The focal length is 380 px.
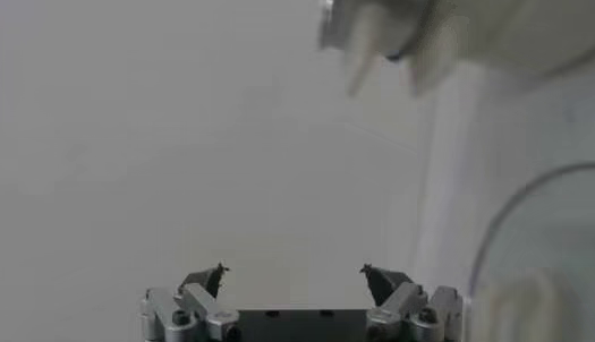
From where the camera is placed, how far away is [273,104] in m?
0.651

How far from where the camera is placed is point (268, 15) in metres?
0.664

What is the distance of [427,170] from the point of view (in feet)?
2.054

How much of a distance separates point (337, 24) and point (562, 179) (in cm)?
21.8

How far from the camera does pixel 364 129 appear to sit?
2.140 feet

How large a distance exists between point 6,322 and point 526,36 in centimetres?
74.8

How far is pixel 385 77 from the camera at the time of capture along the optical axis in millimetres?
662

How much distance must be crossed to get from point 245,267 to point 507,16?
19.52 inches

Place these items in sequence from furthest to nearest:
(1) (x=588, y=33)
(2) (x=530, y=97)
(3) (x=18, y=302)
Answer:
(3) (x=18, y=302) > (2) (x=530, y=97) > (1) (x=588, y=33)

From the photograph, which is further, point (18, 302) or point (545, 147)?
point (18, 302)

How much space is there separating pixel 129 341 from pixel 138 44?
49.4 cm

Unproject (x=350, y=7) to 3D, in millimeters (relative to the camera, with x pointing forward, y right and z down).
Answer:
(267, 36, -112)

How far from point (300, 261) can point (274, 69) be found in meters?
0.333

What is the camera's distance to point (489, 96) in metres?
0.448

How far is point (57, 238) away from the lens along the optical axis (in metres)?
0.566

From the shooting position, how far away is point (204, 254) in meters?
0.609

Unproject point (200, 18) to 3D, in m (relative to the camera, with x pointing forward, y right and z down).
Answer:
(0.649, -0.169, -0.262)

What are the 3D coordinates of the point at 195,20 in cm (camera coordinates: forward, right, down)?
(64.8, -17.7, -25.8)

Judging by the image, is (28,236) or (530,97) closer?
(530,97)

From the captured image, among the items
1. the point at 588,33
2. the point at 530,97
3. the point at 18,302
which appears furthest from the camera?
the point at 18,302

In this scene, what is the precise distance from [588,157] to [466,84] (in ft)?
0.818

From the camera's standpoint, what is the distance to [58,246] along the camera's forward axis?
56.5cm

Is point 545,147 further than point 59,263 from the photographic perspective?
No
